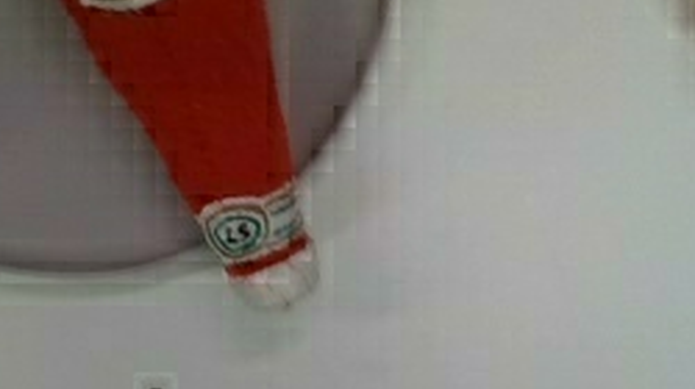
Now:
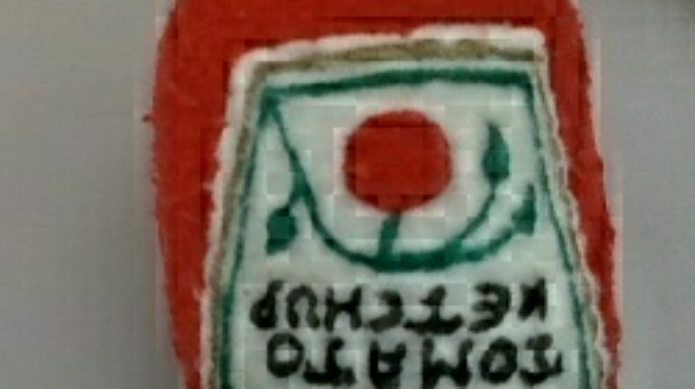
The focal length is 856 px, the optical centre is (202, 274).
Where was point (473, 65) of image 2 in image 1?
out of view
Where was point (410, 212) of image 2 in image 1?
out of view
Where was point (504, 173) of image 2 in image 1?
out of view
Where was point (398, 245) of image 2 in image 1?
out of view
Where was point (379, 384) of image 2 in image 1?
out of view
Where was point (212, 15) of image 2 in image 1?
out of view
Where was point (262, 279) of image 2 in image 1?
out of view
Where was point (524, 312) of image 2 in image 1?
out of view
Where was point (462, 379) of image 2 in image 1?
out of view
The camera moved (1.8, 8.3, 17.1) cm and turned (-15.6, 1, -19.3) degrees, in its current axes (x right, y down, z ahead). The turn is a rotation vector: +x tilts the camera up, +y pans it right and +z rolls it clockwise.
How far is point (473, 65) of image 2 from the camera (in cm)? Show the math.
Same point in image 1: out of view, so can't triangulate
Depth by eye ≈ 11.4 cm
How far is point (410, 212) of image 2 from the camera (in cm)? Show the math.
Same point in image 1: out of view, so can't triangulate
Depth by eye ≈ 11.5 cm
